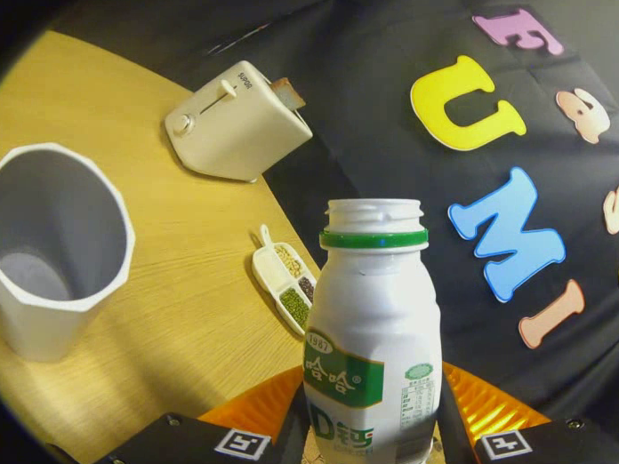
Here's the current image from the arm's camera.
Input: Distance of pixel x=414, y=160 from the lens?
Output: It's roughly 27.5 in from the lens.
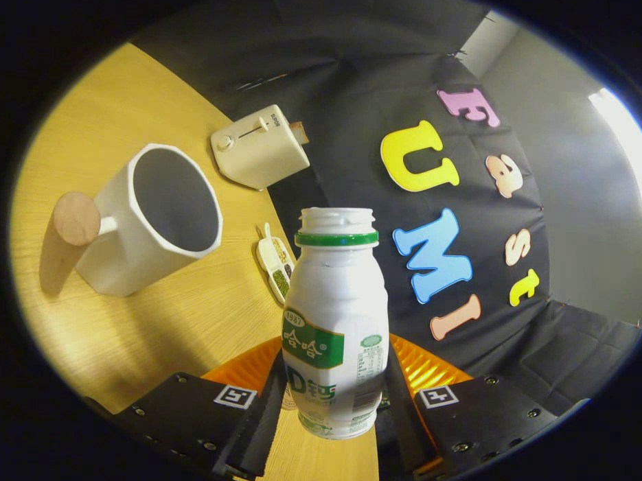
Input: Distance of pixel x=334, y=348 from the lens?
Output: It's roughly 3.4 in from the lens.
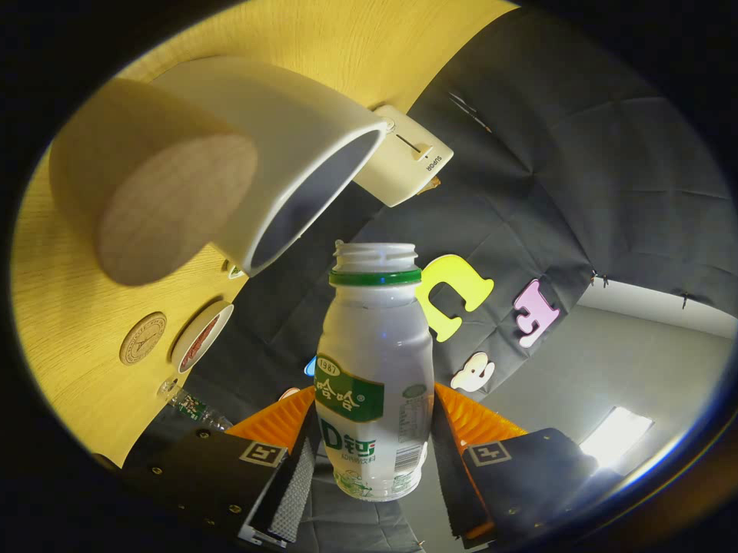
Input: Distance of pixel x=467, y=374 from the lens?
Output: It's roughly 38.3 in from the lens.
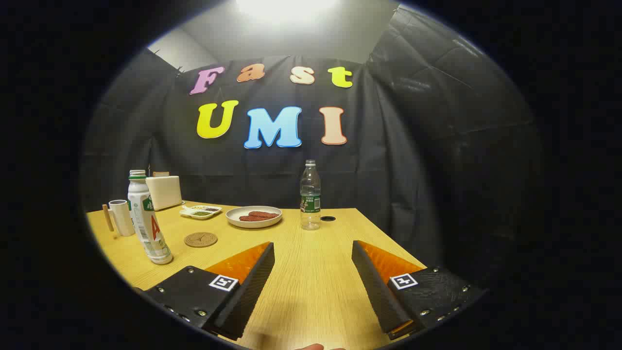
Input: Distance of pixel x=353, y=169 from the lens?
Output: It's roughly 34.6 in from the lens.
